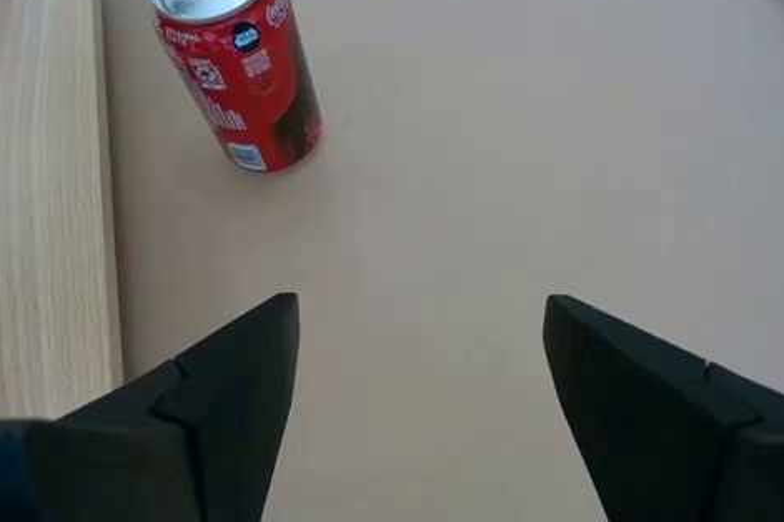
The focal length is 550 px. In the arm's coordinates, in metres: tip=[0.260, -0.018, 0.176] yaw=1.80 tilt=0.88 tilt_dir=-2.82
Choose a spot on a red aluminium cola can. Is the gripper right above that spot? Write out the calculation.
Red aluminium cola can: pixel (225, 24)
Going straight down, the gripper lands at: (430, 439)
Gap right in the picture ≈ -0.078 m
Gap up in the picture ≈ 0.149 m
Picture right, in the arm's axes = (cos(yaw), sin(yaw)) = (cos(1.80), sin(1.80)) = (-0.227, 0.974)
Picture up, in the arm's axes = (-sin(yaw), cos(yaw)) = (-0.974, -0.227)
Move = gap right · picture right + gap up · picture up = -0.078 · (-0.227, 0.974) + 0.149 · (-0.974, -0.227) = (-0.127, -0.110) m
Goal = tip + move = (0.260, -0.018) + (-0.127, -0.110) = (0.133, -0.128) m
Length of the move = √((-0.127)² + (-0.110)²) = 0.168 m
Lined up (within 0.02 m)? 0.168 ≥ 0.02, so no
